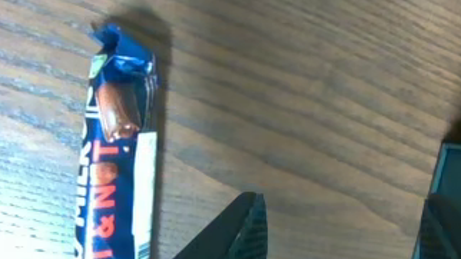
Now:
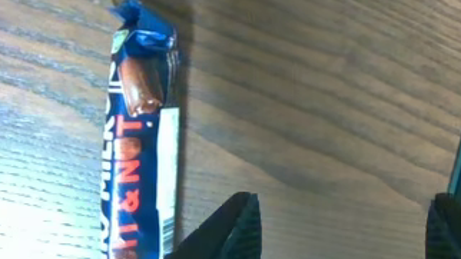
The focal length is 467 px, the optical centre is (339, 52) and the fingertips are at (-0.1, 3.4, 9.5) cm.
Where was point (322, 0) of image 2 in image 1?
[301, 24]
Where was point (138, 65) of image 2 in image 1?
[115, 90]
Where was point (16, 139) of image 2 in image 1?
out of view
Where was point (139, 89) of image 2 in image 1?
[116, 114]
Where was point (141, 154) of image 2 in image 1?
[117, 179]
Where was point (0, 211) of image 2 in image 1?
out of view
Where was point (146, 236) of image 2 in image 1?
out of view
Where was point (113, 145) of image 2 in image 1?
[89, 170]
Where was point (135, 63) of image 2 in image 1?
[113, 88]
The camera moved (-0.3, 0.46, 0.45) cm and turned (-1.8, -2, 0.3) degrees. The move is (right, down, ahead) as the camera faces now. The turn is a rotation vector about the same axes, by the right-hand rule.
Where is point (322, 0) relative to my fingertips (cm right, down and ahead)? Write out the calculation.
Same point in image 1: (301, 24)
Lens distortion: small
With the camera's turn undone = (301, 24) rotated by (1.8, 2, -0.3) degrees = (317, 9)
Parallax in y = 9 - 0 = 9 px, too small to triangulate
Estimated depth: about 24.5 cm
Right of the camera = (x - centre x) * depth / focal length = (322 - 339) * 24.5 / 467 = -0.9 cm
Down from the camera = (y - centre y) * depth / focal length = (0 - 52) * 24.5 / 467 = -2.7 cm
Offset = (right, down, depth) - fingertips = (-0.9, -2.7, 24.5) - (-0.1, 3.4, 9.5) = (-0.8, -6.1, 15.0) cm
Would the fingertips close on that exact spot? no
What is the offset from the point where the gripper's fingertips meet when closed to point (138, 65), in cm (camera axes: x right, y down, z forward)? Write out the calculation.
Same point in image 1: (115, 90)
Lens distortion: small
With the camera's turn undone = (115, 90) rotated by (1.8, 2, -0.3) degrees = (135, 76)
Parallax in y = 76 - 65 = 11 px
Pixels from centre = 76 - 52 = 24 px
Depth = (focal length * move down - pixels from centre * move ahead) / parallax = (467 * 0.46 - 24 * 0.45) / 11 = (214.82 - 10.8) / 11 = 204.02 / 11 = 18.5 cm
Right of the camera = (x - centre x) * depth / focal length = (138 - 339) * 18.5 / 467 = -8.0 cm
Down from the camera = (y - centre y) * depth / focal length = (65 - 52) * 18.5 / 467 = 0.5 cm
Offset = (right, down, depth) - fingertips = (-8.0, 0.5, 18.5) - (-0.1, 3.4, 9.5) = (-7.9, -2.9, 9.0) cm
Would the fingertips close on that exact spot? no
